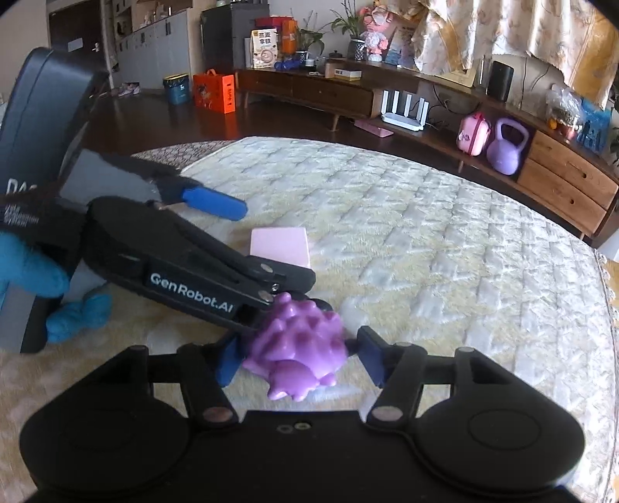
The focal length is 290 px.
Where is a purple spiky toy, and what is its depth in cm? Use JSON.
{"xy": [300, 346], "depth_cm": 12.0}
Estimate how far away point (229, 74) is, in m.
1.771
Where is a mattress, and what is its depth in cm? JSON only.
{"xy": [426, 232], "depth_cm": 24.1}
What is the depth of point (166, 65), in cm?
228.4
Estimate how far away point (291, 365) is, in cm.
11.6
